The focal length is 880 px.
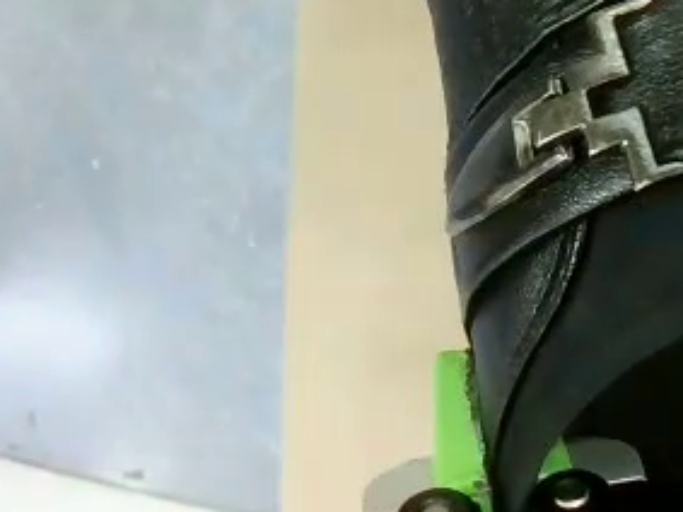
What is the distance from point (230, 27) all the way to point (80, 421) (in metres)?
0.898

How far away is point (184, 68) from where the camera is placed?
1371mm

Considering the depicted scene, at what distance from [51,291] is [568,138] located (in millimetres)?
1632

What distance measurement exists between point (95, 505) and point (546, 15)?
1.887 meters

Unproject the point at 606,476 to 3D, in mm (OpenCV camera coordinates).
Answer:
(37, 32, 118)

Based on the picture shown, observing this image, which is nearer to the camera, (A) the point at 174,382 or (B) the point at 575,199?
(B) the point at 575,199

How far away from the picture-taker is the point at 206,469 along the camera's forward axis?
172.8cm

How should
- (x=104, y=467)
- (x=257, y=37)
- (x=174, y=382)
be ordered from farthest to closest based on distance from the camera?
(x=104, y=467) > (x=174, y=382) > (x=257, y=37)

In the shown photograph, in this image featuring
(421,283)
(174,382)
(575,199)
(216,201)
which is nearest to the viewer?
(575,199)

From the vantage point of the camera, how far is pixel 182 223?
149.2 cm

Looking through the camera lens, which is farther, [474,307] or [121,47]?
[121,47]

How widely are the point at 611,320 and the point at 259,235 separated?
1.377m

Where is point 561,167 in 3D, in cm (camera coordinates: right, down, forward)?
(2.7, -1.0, 10.3)

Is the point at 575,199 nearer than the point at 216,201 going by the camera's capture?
Yes

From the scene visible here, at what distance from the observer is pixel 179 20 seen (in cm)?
134.0

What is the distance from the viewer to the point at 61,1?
1.370m

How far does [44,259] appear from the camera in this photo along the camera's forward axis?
1.597 m

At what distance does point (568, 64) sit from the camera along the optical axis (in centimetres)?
10.4

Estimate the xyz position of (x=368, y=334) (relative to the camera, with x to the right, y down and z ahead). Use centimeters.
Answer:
(1.4, 4.1, 45.3)

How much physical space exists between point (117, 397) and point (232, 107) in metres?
0.666

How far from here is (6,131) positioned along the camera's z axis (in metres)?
1.499

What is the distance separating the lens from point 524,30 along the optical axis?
0.110 m

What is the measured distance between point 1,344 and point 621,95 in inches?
70.35
